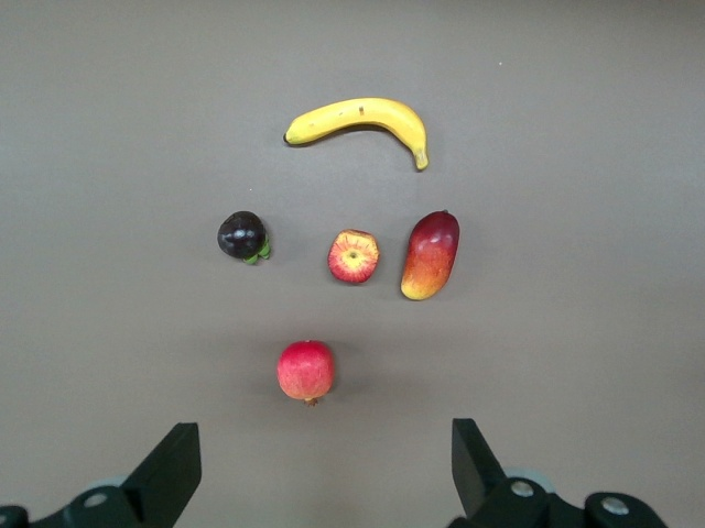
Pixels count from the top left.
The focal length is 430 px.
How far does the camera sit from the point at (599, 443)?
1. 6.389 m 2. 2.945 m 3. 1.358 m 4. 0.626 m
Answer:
4.
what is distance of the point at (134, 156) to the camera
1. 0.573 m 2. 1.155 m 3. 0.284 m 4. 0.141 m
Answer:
1.
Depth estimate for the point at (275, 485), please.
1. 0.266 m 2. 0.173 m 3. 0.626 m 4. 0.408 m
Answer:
3.
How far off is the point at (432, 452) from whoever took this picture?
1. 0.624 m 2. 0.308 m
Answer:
1.
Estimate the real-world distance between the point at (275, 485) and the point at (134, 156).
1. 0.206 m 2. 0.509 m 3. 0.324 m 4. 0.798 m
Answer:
2.
